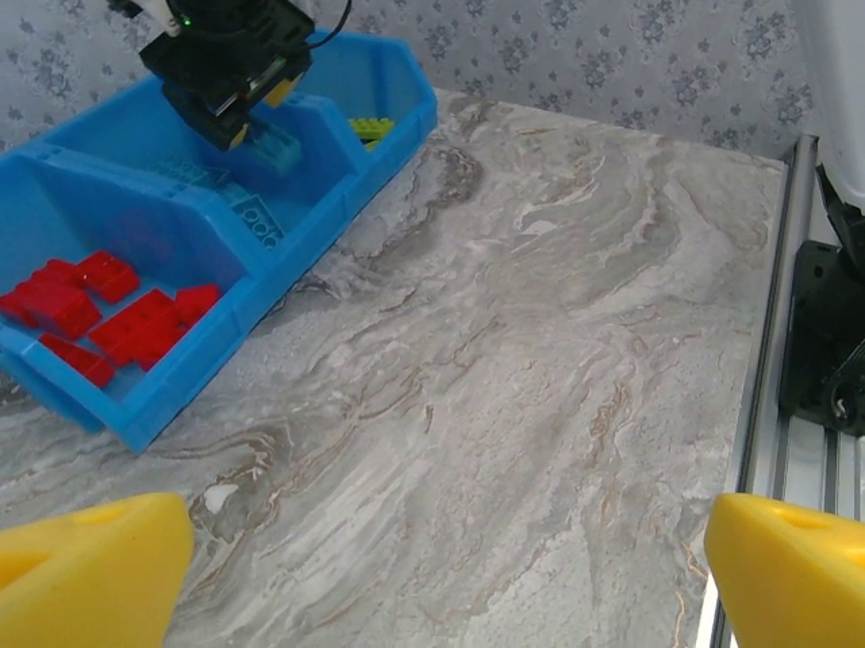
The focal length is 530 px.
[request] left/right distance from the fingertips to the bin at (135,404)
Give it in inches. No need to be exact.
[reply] 8 in left, more or less.
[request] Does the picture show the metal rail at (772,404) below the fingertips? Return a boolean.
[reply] False.
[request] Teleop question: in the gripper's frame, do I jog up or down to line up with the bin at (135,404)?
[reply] Go down.
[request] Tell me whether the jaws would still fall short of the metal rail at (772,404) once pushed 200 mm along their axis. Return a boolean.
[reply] True
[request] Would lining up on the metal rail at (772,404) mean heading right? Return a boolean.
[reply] True
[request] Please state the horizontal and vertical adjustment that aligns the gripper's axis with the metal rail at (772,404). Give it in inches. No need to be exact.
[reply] Shift 9 in right and 6 in down.
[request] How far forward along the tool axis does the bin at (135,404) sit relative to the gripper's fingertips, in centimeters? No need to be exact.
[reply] Looks like 21 cm.
